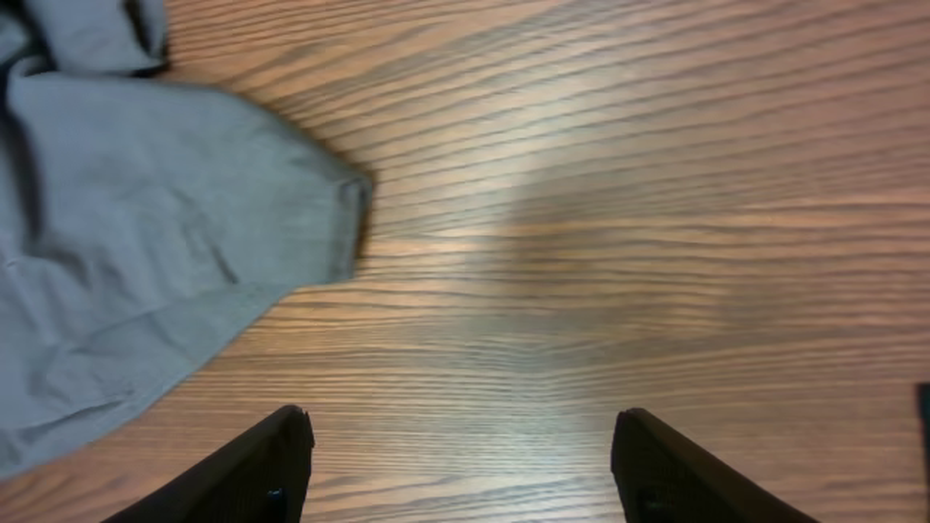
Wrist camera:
From the tips of the fingers, how far is it to the grey cloth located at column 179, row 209?
Answer:
About 29.6cm from the grey cloth.
